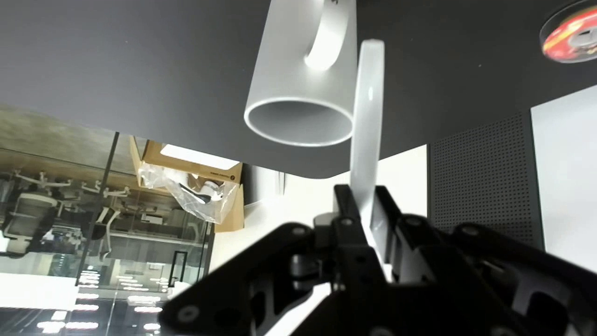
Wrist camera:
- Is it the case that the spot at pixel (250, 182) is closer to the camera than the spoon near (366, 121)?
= Nope.
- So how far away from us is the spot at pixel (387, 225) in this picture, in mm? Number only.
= 138
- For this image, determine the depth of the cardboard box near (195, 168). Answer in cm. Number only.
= 190.1
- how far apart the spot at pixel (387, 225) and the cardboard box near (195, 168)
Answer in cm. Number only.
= 186.7
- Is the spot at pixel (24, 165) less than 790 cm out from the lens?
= Yep.
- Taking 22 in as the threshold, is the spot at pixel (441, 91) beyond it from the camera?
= Nope.
